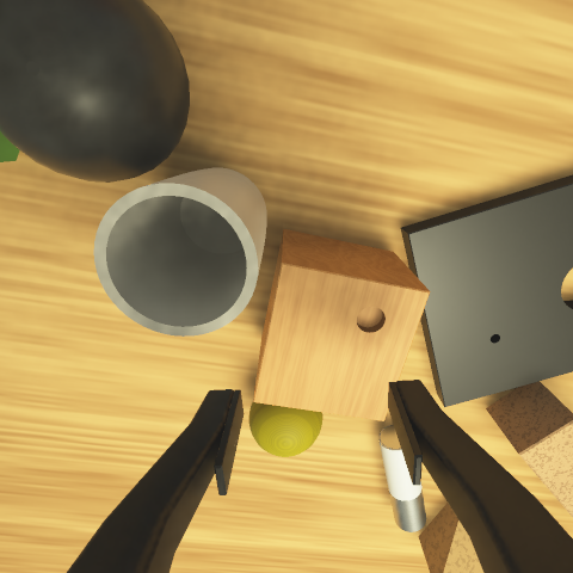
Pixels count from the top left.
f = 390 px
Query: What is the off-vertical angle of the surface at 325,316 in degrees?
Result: 90°
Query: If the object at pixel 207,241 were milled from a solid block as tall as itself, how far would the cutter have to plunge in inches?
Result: 3.0 inches
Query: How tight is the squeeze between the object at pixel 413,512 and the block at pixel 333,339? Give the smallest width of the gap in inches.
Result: 2.1 inches
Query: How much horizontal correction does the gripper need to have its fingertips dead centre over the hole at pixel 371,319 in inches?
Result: 1.1 inches
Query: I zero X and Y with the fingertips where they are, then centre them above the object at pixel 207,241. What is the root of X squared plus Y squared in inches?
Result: 2.4 inches
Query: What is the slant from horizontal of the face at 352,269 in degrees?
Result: 90°
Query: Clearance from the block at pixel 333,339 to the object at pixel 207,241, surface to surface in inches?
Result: 0.3 inches
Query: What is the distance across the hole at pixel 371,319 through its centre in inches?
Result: 0.4 inches
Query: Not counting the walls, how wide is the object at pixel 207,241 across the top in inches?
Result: 1.6 inches
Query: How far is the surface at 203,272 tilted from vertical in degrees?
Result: 1°
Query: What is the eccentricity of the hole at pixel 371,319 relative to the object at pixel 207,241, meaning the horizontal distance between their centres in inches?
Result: 2.8 inches
